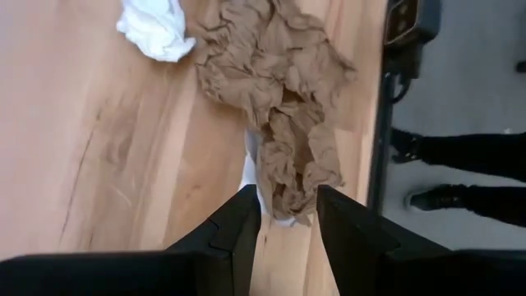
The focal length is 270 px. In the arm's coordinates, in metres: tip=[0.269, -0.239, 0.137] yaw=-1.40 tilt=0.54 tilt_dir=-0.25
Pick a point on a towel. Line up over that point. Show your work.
Towel: at (271, 74)
Where the gripper would land: (240, 193)
Gap right in the image: about 0.023 m
Gap up in the image: about 0.106 m
Image right, in the arm's axes = (cos(yaw), sin(yaw)) = (cos(-1.40), sin(-1.40)) = (0.170, -0.985)
Image up, in the arm's axes = (-sin(yaw), cos(yaw)) = (0.985, 0.170)
Move = gap right * image right + gap up * image up = 0.023 * (0.170, -0.985) + 0.106 * (0.985, 0.170) = (0.108, -0.005) m
New position = tip + move = (0.269, -0.239) + (0.108, -0.005) = (0.377, -0.244) m
Distance to move = sqrt(0.108^2 + (-0.005)^2) = 0.108 m
Lined up before the move (within 0.02 m)? 0.108 >= 0.02, so no
